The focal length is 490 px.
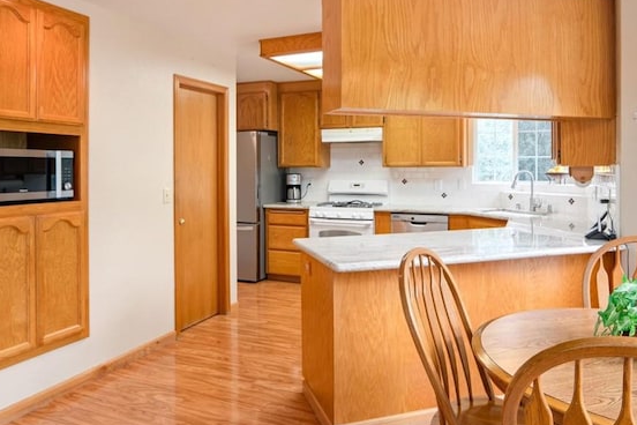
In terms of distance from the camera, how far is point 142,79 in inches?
138

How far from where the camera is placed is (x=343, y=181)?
6141mm

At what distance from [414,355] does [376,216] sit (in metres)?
2.88

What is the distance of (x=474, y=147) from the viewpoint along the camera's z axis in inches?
206

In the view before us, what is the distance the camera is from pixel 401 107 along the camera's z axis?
8.54ft

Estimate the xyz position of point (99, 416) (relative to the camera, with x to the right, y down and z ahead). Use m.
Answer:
(-1.17, 1.09, 2.62)

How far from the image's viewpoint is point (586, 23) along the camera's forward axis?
2994 millimetres

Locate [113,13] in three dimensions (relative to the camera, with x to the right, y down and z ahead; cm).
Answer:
(-135, -131, 324)

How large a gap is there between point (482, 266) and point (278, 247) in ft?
11.5

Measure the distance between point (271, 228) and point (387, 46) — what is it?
11.8 ft

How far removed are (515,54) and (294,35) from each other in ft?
5.48

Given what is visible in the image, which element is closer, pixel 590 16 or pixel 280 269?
pixel 590 16

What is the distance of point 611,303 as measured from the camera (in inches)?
56.6

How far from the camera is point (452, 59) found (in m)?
2.70

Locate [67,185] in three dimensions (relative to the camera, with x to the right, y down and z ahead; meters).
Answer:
(-1.48, -0.16, 2.90)

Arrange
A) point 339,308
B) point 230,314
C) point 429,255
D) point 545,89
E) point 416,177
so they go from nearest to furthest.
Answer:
point 429,255 → point 339,308 → point 545,89 → point 230,314 → point 416,177

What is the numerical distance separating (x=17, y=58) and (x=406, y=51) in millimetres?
2034

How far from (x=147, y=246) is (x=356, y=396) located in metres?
1.97

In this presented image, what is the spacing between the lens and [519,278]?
2720mm

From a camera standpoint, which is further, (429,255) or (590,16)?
(590,16)

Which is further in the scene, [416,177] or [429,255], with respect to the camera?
[416,177]

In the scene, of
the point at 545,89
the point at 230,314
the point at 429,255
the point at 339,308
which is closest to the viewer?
the point at 429,255

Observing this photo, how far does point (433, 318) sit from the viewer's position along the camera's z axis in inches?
91.3
